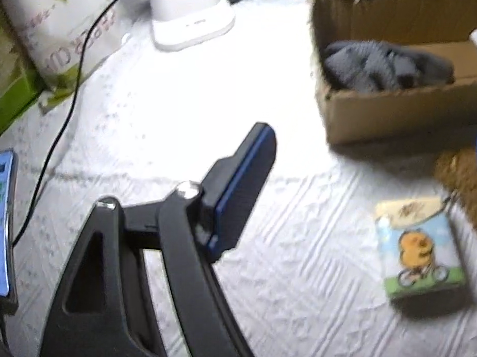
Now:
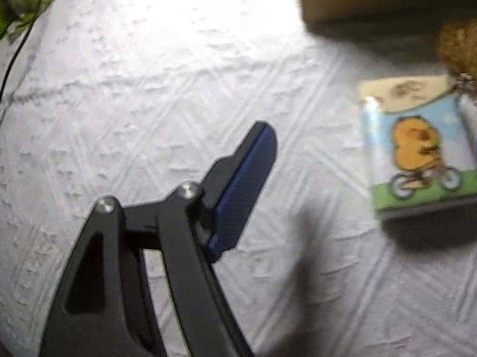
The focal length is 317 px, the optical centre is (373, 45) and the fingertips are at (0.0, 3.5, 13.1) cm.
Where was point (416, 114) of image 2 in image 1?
[417, 228]
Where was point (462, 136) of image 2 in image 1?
[450, 243]
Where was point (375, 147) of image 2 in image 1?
[387, 251]
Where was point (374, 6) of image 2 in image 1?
[386, 133]
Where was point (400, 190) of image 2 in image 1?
[405, 281]
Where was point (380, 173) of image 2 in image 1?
[391, 270]
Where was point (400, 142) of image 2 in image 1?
[405, 248]
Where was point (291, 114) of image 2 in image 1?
[321, 220]
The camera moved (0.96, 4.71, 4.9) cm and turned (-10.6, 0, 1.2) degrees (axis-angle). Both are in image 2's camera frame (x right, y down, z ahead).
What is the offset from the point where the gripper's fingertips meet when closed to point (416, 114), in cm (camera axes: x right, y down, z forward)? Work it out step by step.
Same point in image 1: (417, 228)
Lens distortion: too large to triangulate
Depth by eye ~ 13.5 cm
Right of the camera = (x - centre x) * depth / focal length = (416 - 373) * 13.5 / 317 = 1.8 cm
Down from the camera = (y - centre y) * depth / focal length = (114 - 45) * 13.5 / 317 = 2.9 cm
From the fingertips = (right, down, depth) - fingertips = (1.8, 2.9, 13.5) - (0.0, 3.5, 13.1) = (1.8, -0.6, 0.4) cm
Is that point where the fingertips would close? maybe
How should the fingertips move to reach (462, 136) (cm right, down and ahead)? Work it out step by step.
Same point in image 1: (450, 243)
Lens distortion: too large to triangulate
Depth by eye ~ 12.9 cm
Right of the camera ~ 3.8 cm
Down from the camera ~ 3.9 cm
From the fingertips = (right, down, depth) - fingertips = (3.8, 3.9, 12.9) - (0.0, 3.5, 13.1) = (3.8, 0.4, -0.2) cm
Is that point where the fingertips would close? maybe
